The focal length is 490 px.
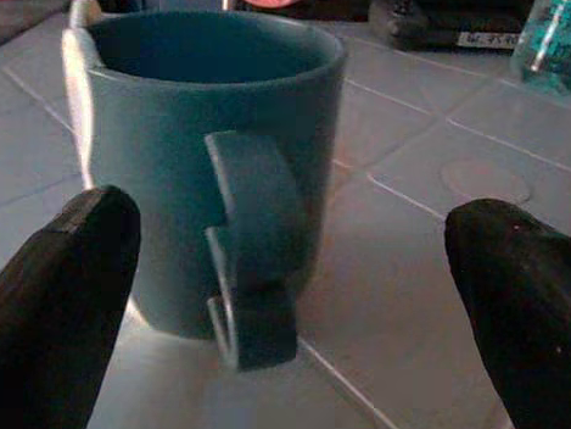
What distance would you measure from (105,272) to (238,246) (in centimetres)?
3.2

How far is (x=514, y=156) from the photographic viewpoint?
0.953ft

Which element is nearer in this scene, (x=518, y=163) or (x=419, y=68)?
(x=518, y=163)

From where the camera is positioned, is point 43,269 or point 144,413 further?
point 144,413

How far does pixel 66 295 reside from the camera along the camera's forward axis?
0.222 feet

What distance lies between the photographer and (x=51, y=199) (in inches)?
8.63

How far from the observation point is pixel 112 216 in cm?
8.8

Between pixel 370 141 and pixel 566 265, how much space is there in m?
0.230

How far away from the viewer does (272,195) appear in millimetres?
108

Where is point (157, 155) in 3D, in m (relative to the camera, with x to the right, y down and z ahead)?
(-0.031, -0.014, 0.118)

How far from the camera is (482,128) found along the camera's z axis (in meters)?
0.323

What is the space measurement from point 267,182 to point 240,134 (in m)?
0.015

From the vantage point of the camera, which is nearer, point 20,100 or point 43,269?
point 43,269

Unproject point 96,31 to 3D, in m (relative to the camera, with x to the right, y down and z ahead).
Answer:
(-0.059, -0.057, 0.147)

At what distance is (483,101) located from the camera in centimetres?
36.4

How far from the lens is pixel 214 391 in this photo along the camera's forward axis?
142 mm

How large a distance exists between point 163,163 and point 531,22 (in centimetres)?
36.4

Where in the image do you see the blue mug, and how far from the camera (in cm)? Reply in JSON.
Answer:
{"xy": [202, 151], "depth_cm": 11.6}
